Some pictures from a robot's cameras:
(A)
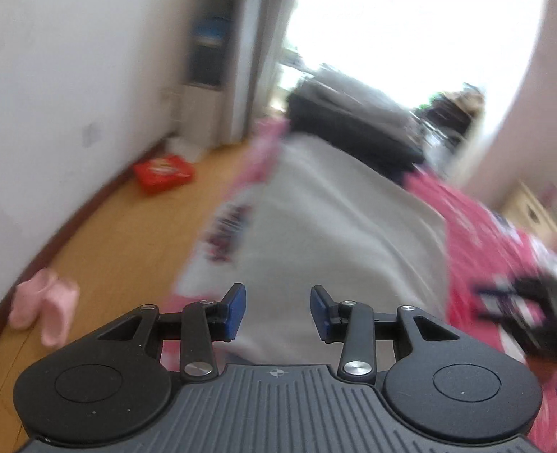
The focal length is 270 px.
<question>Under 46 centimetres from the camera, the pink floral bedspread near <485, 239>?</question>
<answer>no</answer>
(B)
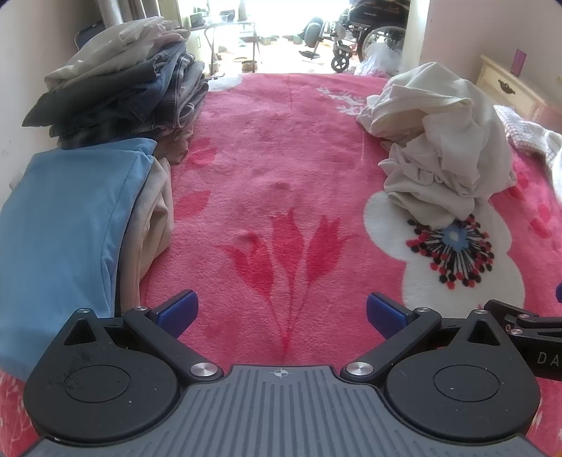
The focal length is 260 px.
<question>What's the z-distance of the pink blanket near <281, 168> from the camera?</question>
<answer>35.0 centimetres</answer>
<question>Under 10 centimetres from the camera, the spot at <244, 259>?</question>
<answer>no</answer>
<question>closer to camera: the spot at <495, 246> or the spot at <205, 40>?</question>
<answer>the spot at <495, 246></answer>
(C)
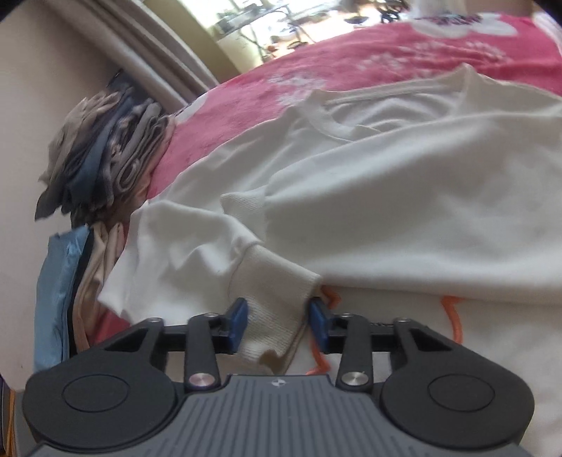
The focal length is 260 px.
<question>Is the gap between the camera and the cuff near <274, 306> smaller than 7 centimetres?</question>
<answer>no</answer>
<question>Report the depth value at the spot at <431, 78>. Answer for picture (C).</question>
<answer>20.7 centimetres</answer>
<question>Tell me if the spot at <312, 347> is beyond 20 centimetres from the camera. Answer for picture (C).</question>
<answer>no</answer>
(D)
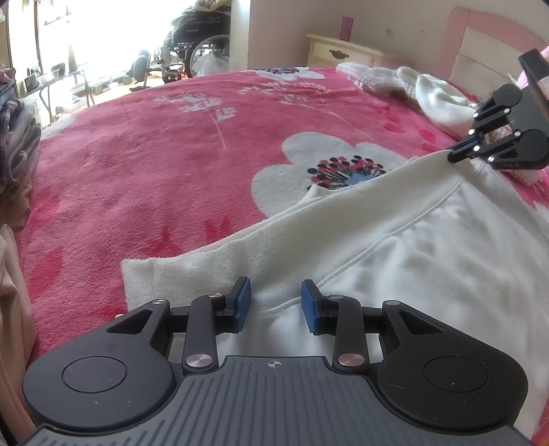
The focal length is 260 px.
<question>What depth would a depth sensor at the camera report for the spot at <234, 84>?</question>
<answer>46.6 centimetres</answer>
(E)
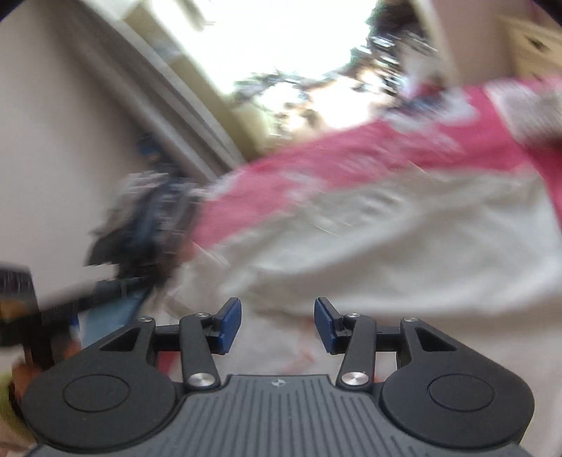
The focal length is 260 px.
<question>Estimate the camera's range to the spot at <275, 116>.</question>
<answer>227.3 centimetres</answer>
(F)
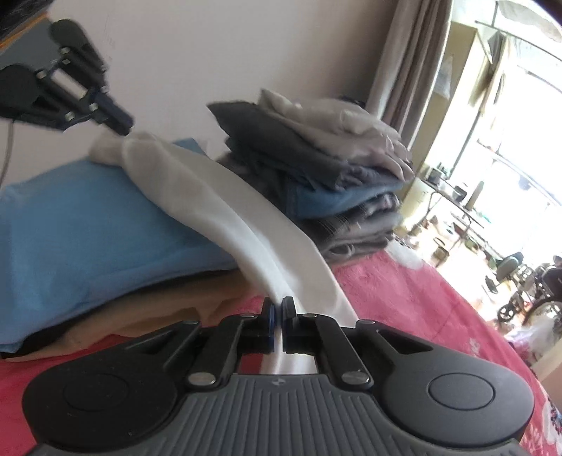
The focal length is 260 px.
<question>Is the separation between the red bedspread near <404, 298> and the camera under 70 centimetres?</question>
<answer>yes</answer>
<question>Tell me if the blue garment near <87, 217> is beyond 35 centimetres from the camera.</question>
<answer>no</answer>
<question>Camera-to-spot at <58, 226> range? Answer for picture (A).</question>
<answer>73.8 centimetres</answer>
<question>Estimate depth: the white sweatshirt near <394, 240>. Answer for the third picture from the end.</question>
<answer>18.7 centimetres</answer>
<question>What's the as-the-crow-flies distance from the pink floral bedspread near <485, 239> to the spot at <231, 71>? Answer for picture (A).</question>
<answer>130.7 centimetres</answer>
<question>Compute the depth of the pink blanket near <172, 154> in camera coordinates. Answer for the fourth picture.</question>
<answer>28.4 centimetres</answer>
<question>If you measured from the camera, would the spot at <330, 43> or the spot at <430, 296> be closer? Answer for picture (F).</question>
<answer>the spot at <430, 296></answer>
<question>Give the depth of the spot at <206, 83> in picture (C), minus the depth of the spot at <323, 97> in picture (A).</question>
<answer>95.3 centimetres</answer>
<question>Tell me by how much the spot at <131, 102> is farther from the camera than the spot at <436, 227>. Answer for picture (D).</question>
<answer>19.4 centimetres</answer>
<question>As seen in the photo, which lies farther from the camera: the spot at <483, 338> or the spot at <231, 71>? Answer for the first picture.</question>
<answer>the spot at <231, 71></answer>
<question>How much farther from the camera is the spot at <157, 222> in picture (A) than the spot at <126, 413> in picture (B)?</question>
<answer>93.7 centimetres</answer>
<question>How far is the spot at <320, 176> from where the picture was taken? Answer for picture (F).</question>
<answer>24.0 centimetres</answer>
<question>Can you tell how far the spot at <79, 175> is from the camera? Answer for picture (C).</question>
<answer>30.9 centimetres</answer>
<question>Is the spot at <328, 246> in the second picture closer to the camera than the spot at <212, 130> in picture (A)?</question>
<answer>yes</answer>
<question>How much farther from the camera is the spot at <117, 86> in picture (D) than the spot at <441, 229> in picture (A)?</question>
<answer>177.7 centimetres</answer>
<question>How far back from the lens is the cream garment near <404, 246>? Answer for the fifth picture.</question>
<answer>29.4 centimetres</answer>
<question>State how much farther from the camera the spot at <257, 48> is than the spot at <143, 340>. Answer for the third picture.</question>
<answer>166.9 centimetres</answer>
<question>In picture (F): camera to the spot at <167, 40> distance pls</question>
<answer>69.5 centimetres</answer>
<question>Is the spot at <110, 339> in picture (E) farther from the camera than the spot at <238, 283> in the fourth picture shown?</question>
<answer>no</answer>
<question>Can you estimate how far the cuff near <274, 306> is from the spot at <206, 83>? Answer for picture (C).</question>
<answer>161.4 centimetres</answer>
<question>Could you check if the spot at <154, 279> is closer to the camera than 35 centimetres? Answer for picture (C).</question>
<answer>yes</answer>
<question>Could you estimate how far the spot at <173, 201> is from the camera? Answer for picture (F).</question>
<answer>19.6 centimetres</answer>
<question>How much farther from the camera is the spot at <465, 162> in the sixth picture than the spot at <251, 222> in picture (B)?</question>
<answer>162.2 centimetres</answer>
